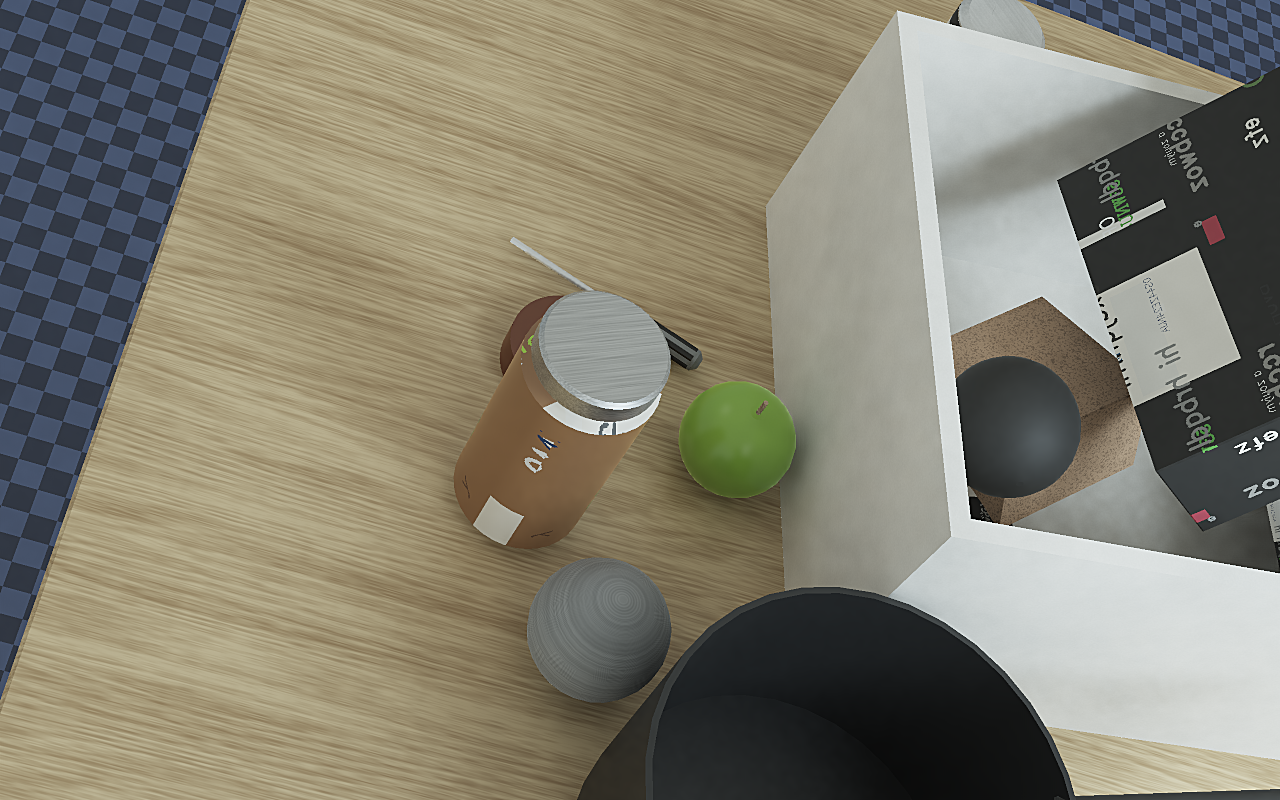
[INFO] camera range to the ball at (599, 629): 0.850m.
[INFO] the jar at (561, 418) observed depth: 0.829m.
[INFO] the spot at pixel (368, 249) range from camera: 0.989m.
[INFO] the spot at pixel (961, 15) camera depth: 1.041m.
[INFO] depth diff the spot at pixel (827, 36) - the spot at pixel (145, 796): 0.386m.
